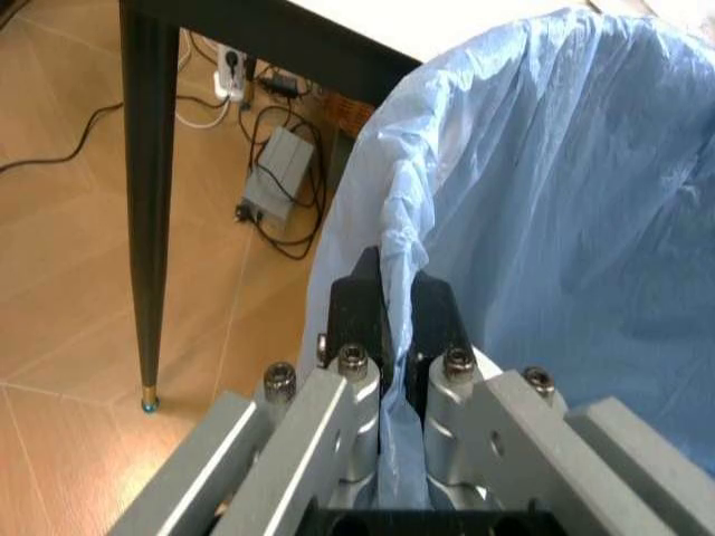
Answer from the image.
[INFO] farther item, the spot at (x=153, y=47) vs the spot at (x=550, y=188): The spot at (x=153, y=47)
[INFO] the spot at (x=552, y=260) depth (from camera): 212 mm
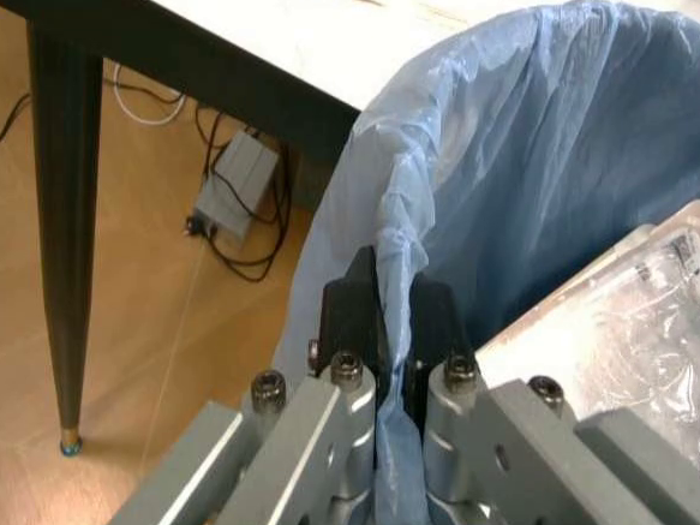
[INFO] farther item, the spot at (x=96, y=37) vs the spot at (x=513, y=125): The spot at (x=96, y=37)
[INFO] the spot at (x=153, y=335) depth (from camera): 844 mm
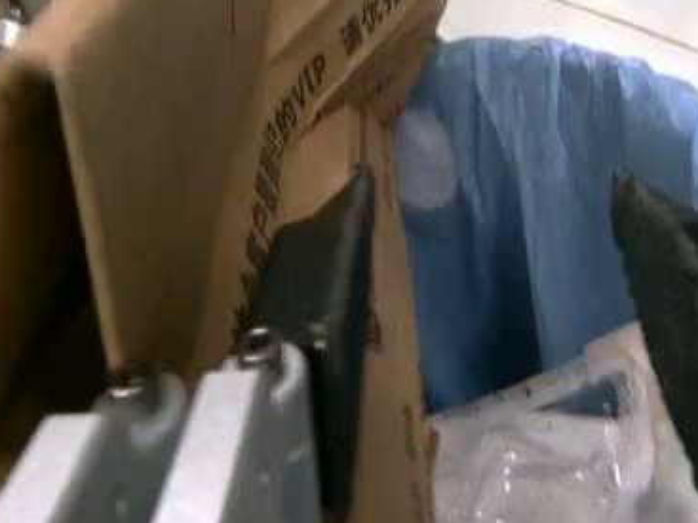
[INFO] farther item, the spot at (x=335, y=35) vs the spot at (x=695, y=0): The spot at (x=695, y=0)
[INFO] the spot at (x=573, y=115) depth (from camera): 193 mm
